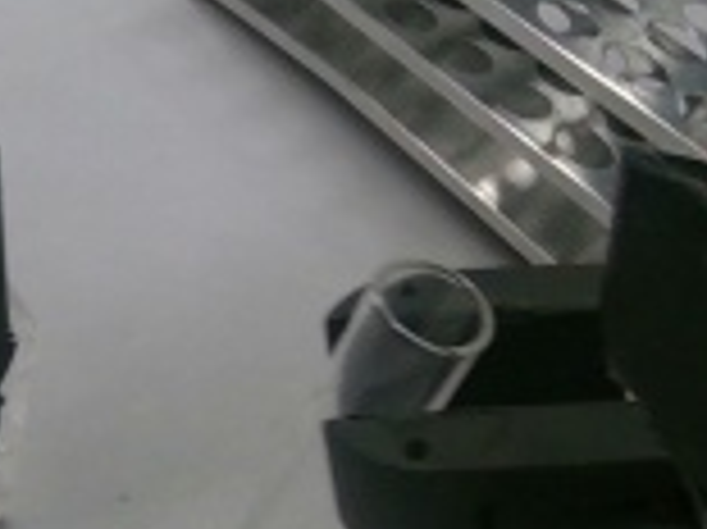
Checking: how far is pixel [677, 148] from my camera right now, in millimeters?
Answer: 268 mm.
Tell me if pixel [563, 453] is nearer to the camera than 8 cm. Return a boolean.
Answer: False
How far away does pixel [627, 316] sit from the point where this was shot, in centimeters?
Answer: 11.0 cm.
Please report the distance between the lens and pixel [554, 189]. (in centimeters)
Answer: 30.9 cm.
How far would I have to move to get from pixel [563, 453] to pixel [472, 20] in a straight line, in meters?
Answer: 0.232 m.
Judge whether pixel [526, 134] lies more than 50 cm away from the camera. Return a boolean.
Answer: False
